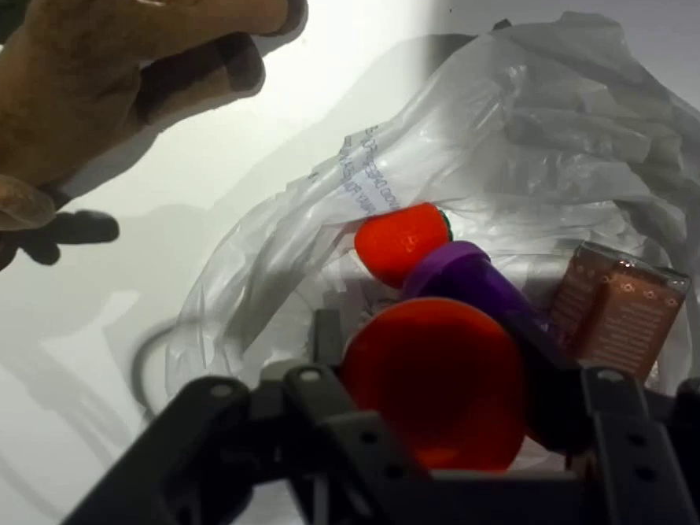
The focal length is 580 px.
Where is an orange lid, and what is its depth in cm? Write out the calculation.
Pixel: (431, 371)
Opposite edges: (375, 317), (519, 448)
Size in the image = √((519 − 375)² + (448 − 317)²) = 195 px
Actual size ≈ 4.8 cm
Distance = focal length × actual size ÷ size in the image = 580 × 4.8 ÷ 195 = 14.3 cm
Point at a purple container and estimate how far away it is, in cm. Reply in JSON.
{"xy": [445, 279], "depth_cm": 25.3}
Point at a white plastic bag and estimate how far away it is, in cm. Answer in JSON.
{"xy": [543, 138], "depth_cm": 27.8}
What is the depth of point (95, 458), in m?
0.35
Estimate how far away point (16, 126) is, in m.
0.25
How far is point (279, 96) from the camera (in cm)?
30.2
